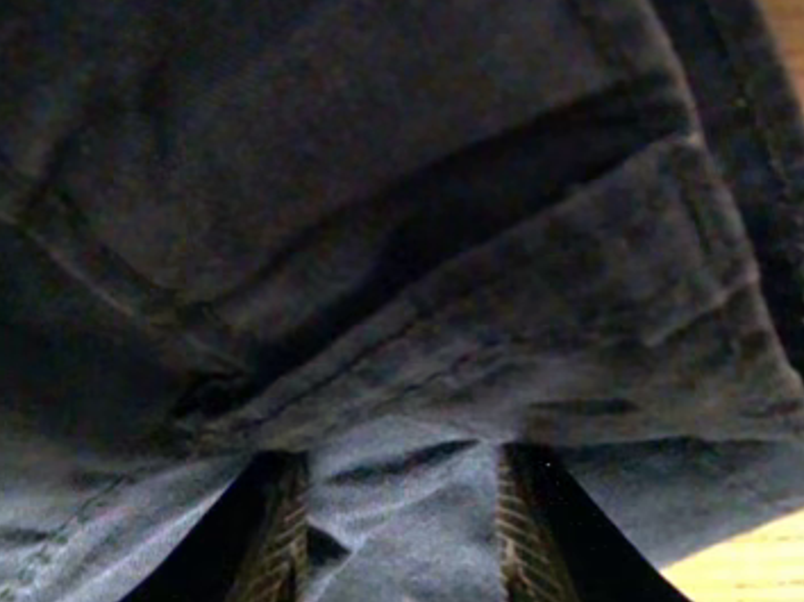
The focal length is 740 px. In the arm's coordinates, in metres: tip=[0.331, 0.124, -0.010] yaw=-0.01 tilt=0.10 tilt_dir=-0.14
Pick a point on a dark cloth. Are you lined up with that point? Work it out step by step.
Dark cloth: at (246, 132)
Spot straight below the gripper: (392, 466)
Gap right in the image ~ -0.015 m
Gap up in the image ~ 0.047 m
Image right, in the arm's axes = (cos(yaw), sin(yaw)) = (cos(-0.01), sin(-0.01)) = (1.000, -0.010)
Image up, in the arm's axes = (-sin(yaw), cos(yaw)) = (0.010, 1.000)
Move = gap right * image right + gap up * image up = -0.015 * (1.000, -0.010) + 0.047 * (0.010, 1.000) = (-0.015, 0.047) m
New position = tip + move = (0.331, 0.124) + (-0.015, 0.047) = (0.316, 0.171) m
Length of the move = sqrt((-0.015)**2 + 0.047**2) = 0.049 m
Lined up (within 0.02 m)? 0.049 >= 0.02, so no
